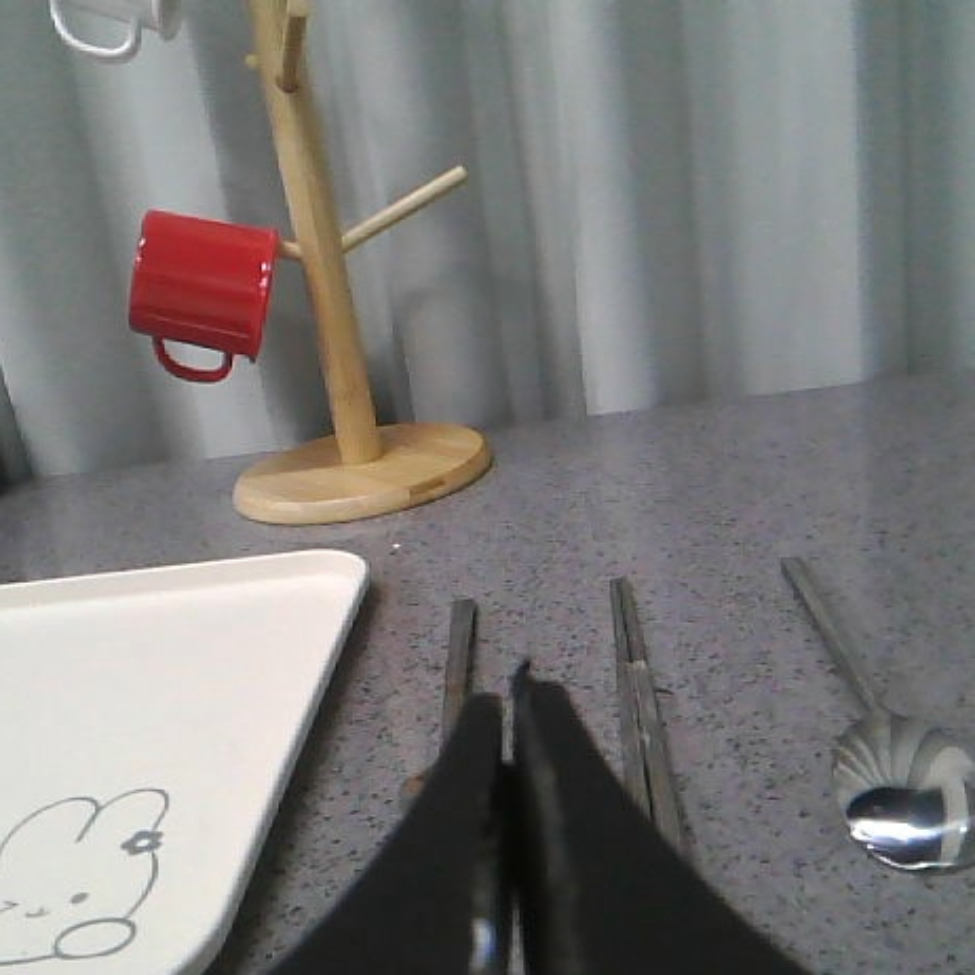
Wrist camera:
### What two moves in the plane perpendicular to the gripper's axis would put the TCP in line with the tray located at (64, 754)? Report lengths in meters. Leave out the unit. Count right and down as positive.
-0.151, 0.140

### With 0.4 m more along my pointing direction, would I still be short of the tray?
nope

